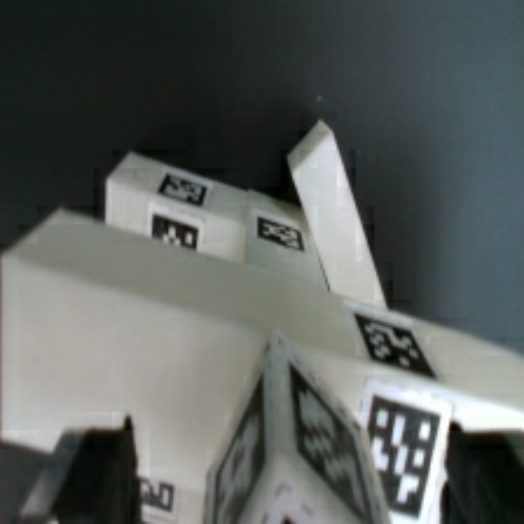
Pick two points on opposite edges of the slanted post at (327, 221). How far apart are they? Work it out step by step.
Physical size ≈ 2.1 cm
Edge pixels: (309, 227), (356, 212)
Size in the image = √((356 − 309)² + (227 − 212)²) = 49 px
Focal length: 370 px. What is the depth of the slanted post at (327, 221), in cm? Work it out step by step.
Depth = focal length × physical size / size in the image = 370 × 2.1 / 49 = 15.9 cm
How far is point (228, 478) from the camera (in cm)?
8.1
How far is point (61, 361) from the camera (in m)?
0.096
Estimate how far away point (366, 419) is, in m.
0.101
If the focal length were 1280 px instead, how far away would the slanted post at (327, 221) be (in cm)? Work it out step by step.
Depth = focal length × physical size / size in the image = 1280 × 2.1 / 49 = 54.9 cm
